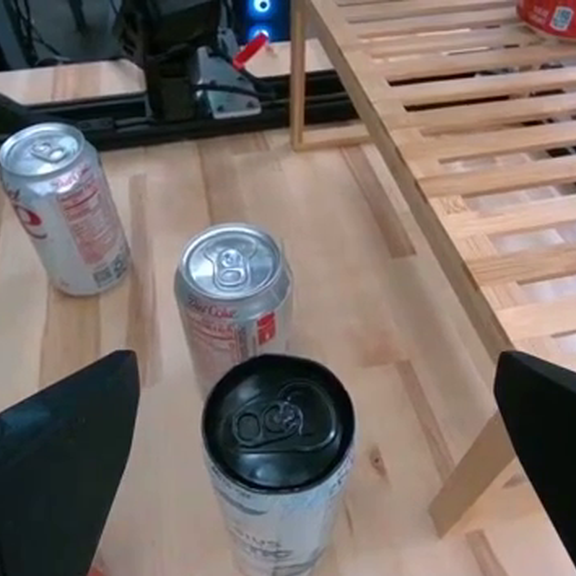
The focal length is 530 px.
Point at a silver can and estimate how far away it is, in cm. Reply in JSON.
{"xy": [51, 171], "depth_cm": 33.4}
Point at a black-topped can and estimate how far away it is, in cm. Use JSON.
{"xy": [279, 420], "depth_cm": 18.8}
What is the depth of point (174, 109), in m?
0.533
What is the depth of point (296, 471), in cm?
17.7
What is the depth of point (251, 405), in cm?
19.1
